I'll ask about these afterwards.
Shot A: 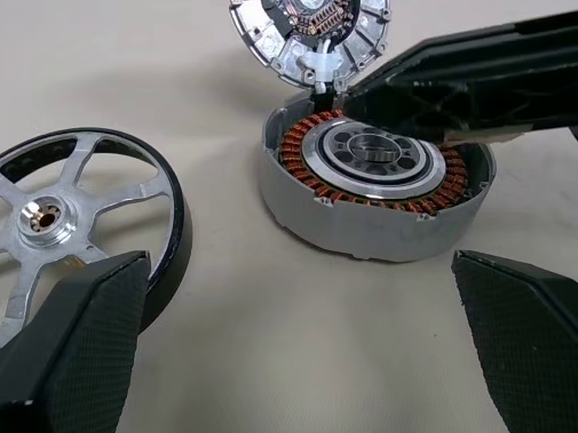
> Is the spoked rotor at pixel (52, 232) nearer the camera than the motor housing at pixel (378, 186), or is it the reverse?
the spoked rotor
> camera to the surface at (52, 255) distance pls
14.3 cm
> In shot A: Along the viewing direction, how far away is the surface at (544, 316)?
7.4 cm
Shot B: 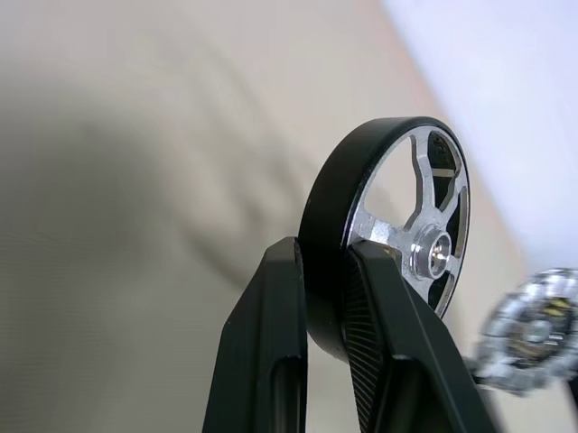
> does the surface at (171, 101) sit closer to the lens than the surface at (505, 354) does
yes
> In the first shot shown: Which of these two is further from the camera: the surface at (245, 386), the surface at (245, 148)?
the surface at (245, 148)
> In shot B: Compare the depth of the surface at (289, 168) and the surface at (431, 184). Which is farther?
the surface at (289, 168)
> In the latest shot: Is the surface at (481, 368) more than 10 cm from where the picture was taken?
yes
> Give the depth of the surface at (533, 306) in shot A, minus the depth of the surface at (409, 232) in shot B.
-3.6 cm
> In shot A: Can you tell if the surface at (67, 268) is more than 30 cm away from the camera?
no
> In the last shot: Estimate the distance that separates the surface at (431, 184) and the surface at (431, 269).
2.8 cm
